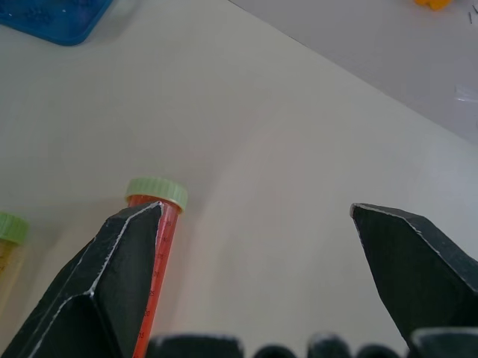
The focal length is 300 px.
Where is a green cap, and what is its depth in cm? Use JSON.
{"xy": [160, 188], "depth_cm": 16.8}
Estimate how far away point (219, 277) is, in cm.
17.7
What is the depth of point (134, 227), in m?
0.075
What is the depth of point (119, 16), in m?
0.258
